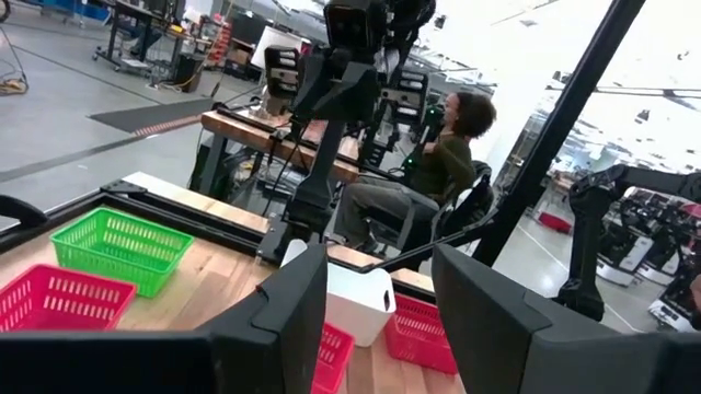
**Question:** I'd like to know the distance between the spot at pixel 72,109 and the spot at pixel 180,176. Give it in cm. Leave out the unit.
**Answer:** 136.2

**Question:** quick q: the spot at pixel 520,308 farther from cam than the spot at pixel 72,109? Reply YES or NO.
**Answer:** NO

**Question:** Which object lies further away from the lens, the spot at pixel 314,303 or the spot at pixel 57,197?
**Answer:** spot at pixel 57,197

